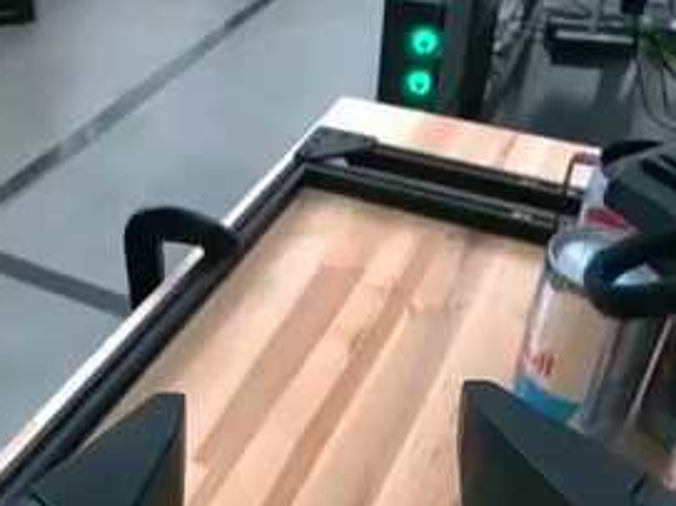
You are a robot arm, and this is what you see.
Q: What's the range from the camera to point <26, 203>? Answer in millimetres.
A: It's roughly 2291mm from the lens.
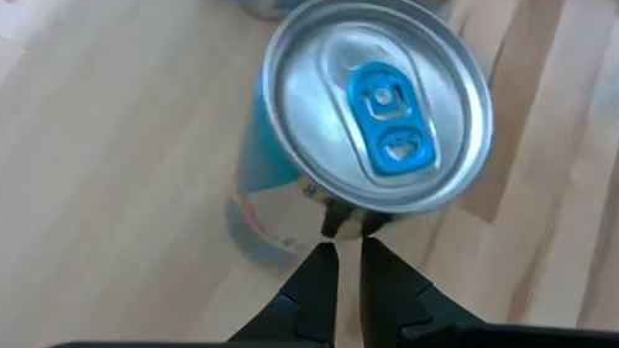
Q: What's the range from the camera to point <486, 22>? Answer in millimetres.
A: It's roughly 344mm from the lens.
